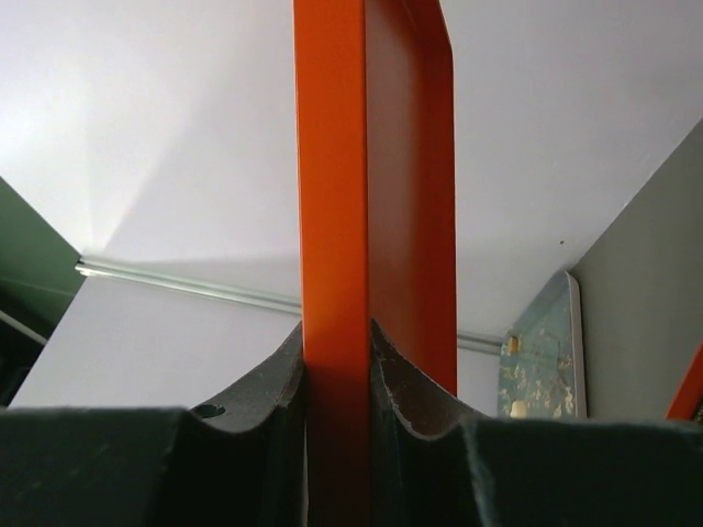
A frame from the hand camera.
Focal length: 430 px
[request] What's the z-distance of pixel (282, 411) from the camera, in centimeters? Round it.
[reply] 7 cm.
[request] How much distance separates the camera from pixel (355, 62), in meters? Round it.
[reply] 0.09 m.
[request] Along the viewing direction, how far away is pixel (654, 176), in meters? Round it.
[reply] 0.44 m.
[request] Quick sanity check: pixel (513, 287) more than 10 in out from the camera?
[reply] Yes.
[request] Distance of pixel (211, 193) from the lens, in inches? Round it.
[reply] 26 in.
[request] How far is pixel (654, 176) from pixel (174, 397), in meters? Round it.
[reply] 0.83 m.
